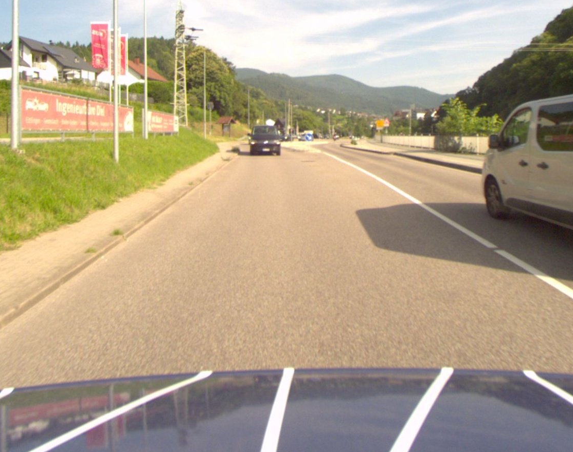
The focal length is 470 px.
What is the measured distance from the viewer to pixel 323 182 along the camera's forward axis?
14833 mm

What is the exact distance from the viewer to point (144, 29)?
17486 millimetres

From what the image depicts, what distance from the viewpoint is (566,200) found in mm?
5631

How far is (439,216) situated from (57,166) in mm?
7697

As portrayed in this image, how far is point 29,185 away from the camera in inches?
318

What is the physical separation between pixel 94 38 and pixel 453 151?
25.1 m

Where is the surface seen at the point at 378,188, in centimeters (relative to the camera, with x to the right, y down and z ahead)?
(257, -109, 1308)

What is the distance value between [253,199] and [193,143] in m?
15.6

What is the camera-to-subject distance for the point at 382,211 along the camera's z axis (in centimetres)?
958

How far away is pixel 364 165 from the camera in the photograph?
2153cm

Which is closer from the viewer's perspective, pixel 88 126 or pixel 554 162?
pixel 554 162

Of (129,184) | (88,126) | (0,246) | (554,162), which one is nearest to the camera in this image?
(554,162)

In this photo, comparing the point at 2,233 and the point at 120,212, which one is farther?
the point at 120,212

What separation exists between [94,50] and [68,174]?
83.4 ft

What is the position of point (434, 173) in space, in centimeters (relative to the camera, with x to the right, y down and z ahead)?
(550, -198, 1731)

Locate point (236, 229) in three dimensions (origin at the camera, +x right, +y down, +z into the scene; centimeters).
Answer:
(-85, 3, 821)

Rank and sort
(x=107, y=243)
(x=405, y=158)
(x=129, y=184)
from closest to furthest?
(x=107, y=243), (x=129, y=184), (x=405, y=158)

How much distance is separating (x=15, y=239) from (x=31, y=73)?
79435mm

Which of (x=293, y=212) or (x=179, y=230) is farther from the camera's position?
(x=293, y=212)

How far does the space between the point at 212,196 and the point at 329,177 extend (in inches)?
210

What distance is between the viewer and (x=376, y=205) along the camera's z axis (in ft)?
34.0

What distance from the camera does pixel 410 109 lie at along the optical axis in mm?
40329

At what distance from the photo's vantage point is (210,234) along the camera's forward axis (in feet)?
25.9
